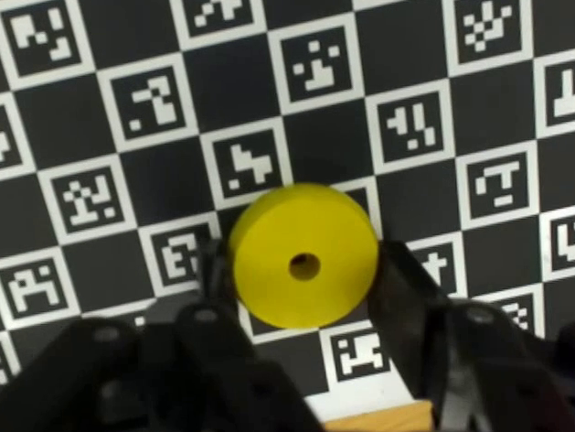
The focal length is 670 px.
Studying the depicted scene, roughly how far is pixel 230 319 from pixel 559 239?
0.10 meters

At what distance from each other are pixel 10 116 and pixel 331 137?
0.250 feet

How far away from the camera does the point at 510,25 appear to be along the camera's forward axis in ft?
0.53

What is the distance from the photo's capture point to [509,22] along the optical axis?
16.2cm

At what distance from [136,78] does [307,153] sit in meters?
0.04

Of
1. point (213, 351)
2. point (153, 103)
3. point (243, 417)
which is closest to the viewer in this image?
point (243, 417)

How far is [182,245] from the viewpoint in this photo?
0.549ft

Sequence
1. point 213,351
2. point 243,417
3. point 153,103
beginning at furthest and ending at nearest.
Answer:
point 153,103 → point 213,351 → point 243,417

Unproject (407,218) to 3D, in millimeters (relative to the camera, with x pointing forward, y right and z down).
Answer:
(176, 29, 0)

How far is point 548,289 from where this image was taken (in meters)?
0.19

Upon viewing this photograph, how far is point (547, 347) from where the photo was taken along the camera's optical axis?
0.444 feet

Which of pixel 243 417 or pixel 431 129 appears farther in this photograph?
pixel 431 129

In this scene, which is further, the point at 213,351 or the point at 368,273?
the point at 368,273

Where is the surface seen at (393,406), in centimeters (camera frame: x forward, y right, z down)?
(20.5, 3.0, 5.5)

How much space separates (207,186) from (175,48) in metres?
0.03

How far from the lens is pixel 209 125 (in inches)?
6.19

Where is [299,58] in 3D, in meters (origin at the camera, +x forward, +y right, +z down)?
(0.155, 0.002, -0.036)

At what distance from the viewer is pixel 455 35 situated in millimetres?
161

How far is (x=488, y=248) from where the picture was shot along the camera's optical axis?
7.24 inches

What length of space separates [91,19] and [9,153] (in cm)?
3.7

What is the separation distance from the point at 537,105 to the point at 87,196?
0.11m

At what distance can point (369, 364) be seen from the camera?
7.53 inches
